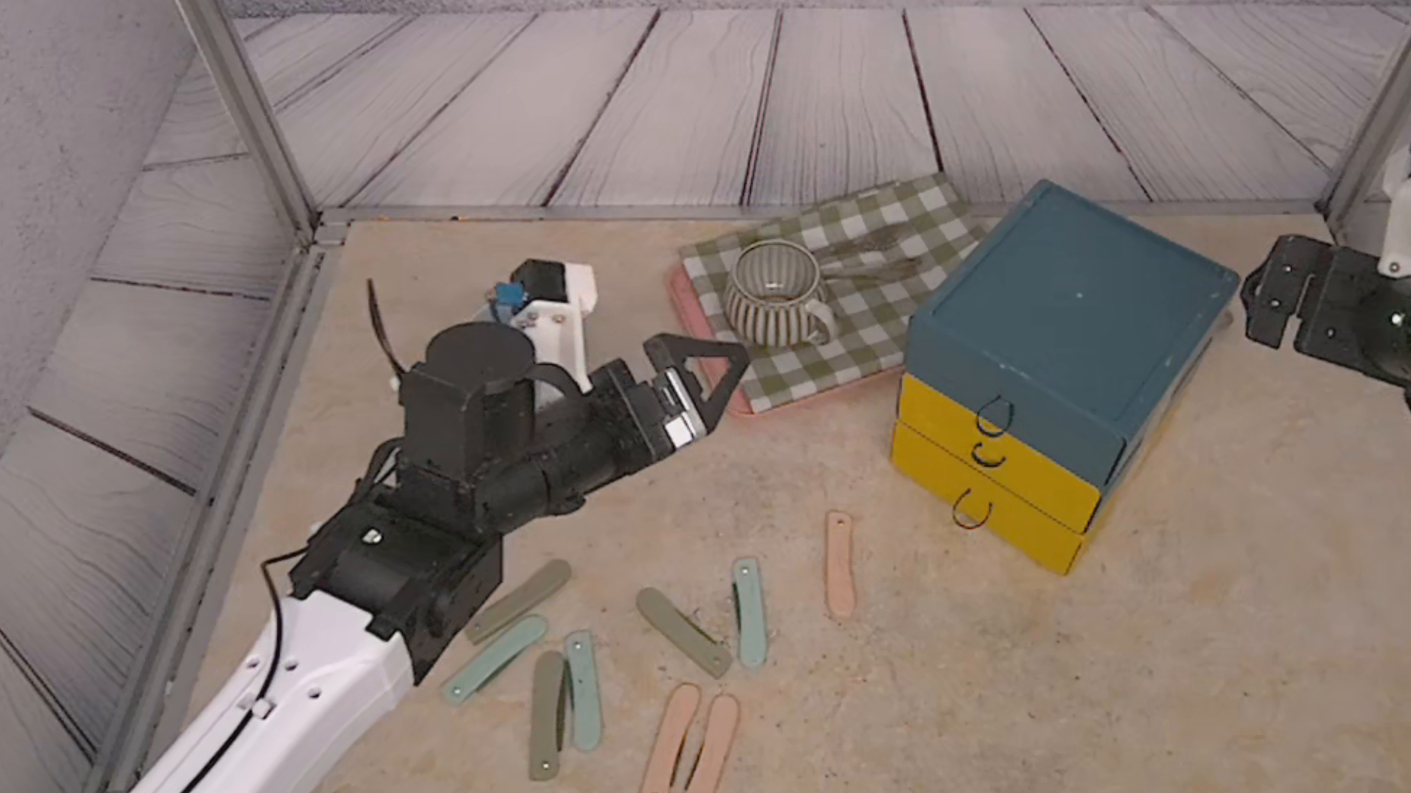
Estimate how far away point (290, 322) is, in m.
1.172
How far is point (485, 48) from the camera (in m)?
1.113
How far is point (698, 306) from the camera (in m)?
1.133
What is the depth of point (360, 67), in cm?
112.9
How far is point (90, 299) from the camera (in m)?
0.885
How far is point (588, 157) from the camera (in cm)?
121.9
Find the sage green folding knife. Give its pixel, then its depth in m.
(551, 671), 0.892 m
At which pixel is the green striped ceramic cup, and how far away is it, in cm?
(772, 300), 106.1 cm
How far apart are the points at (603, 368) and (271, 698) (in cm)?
24.4
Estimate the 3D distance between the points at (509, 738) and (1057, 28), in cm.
83.0
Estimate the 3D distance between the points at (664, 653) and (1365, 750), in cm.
55.6
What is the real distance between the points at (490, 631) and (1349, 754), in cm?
69.0
